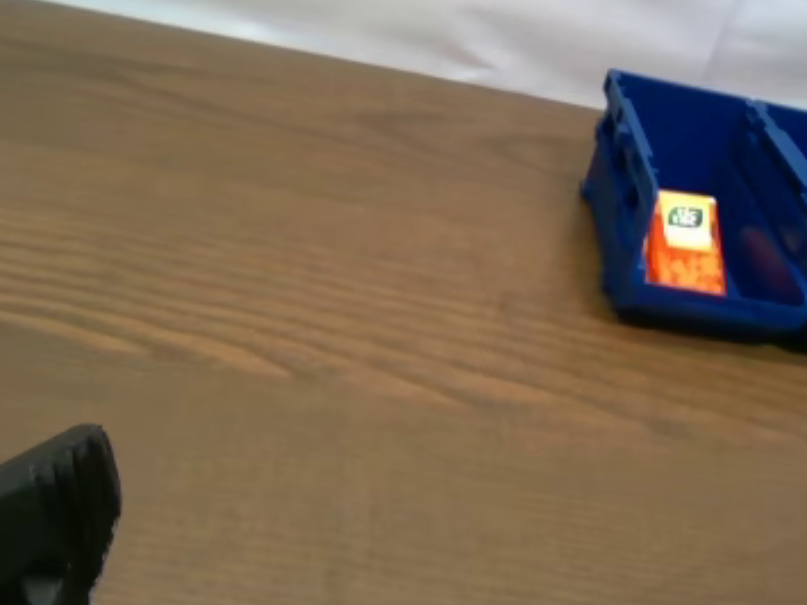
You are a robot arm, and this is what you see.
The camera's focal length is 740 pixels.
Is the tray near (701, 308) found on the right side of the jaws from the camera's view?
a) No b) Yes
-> b
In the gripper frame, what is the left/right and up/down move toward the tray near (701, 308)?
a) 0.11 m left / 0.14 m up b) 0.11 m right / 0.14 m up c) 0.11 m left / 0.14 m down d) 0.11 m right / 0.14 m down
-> d
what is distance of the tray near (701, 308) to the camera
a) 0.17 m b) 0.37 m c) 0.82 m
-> b
